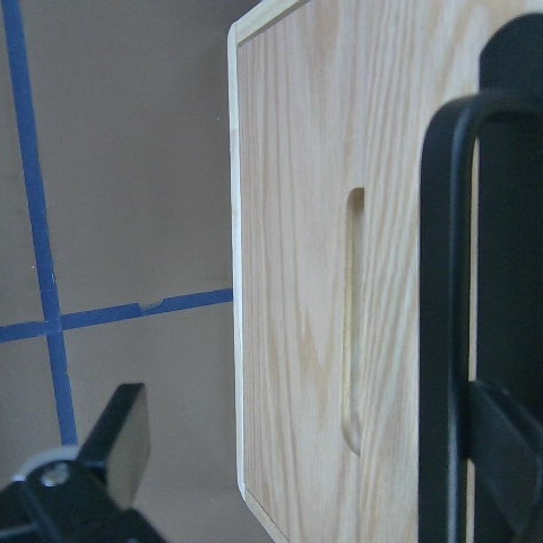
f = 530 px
(1) Should the TCP slide left or right to align with the oblong cutout located at <354, 316>?
Solution: right
(2) From the fingertips, how far forward (along the gripper axis) is the oblong cutout located at <354, 316>? No need to be exact.
Solution: about 4 inches
